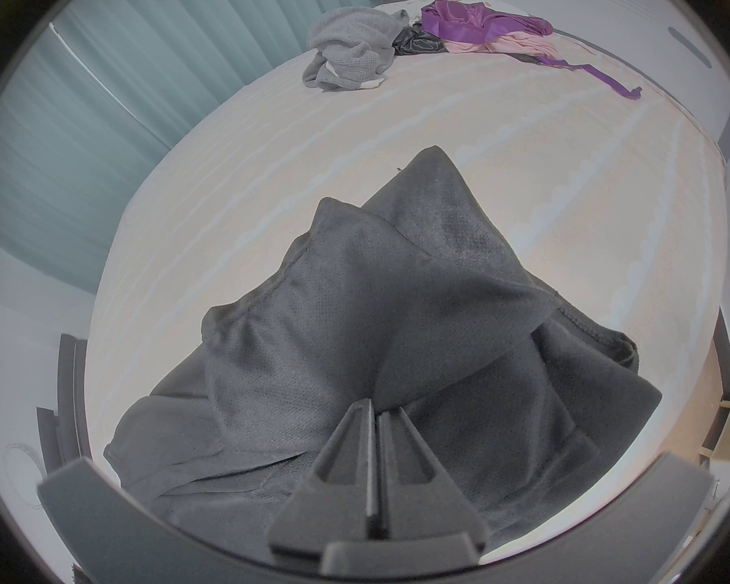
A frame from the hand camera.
| pixel x=195, y=159 vs pixel x=331, y=147 farther | pixel x=195, y=159 |
| pixel x=274, y=217 range from camera | 7 in |
| pixel x=483, y=247 distance from lens | 4 in |
| pixel x=536, y=132 depth estimate | 5 in |
